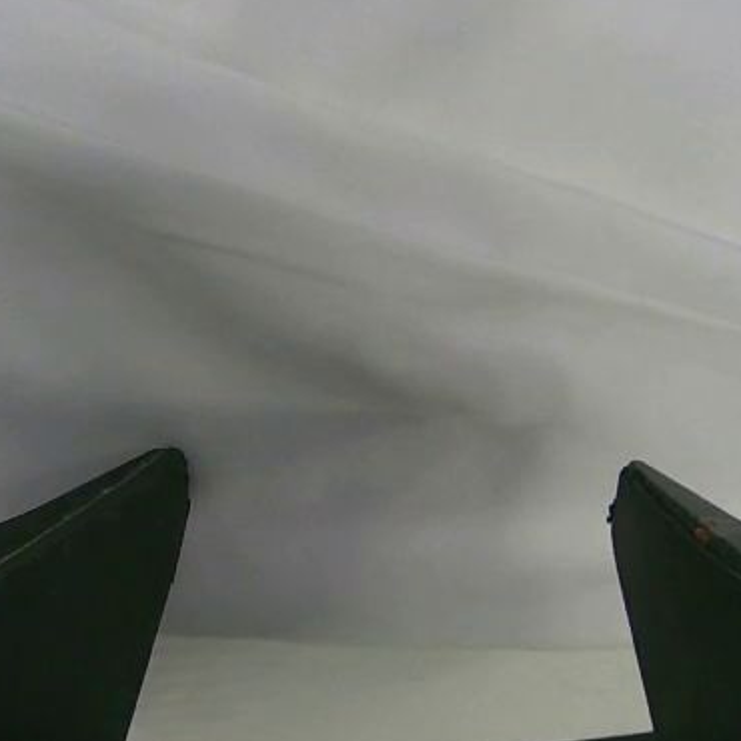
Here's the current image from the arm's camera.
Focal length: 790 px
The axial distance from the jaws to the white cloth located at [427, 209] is 4.1 centimeters.
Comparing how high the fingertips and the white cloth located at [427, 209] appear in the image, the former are lower.
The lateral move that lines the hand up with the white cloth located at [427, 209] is 0.6 centimeters right.
